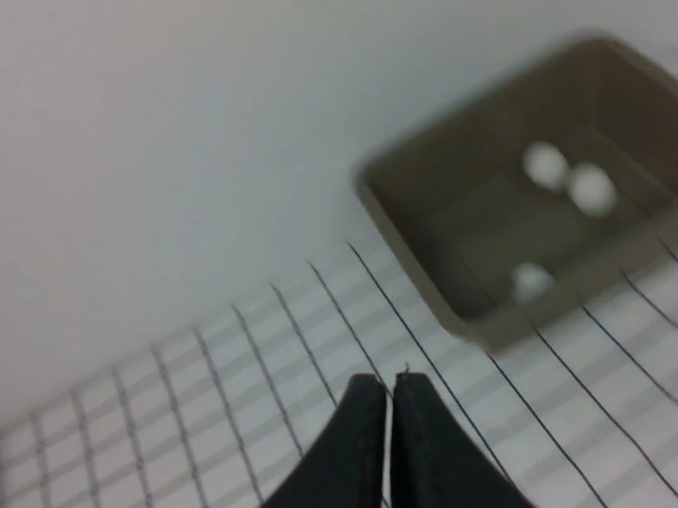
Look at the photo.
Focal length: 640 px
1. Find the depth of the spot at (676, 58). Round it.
28 inches
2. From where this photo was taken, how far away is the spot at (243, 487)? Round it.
22 inches
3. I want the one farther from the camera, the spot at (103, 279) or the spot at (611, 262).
the spot at (103, 279)
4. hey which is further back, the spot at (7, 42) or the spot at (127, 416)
the spot at (127, 416)
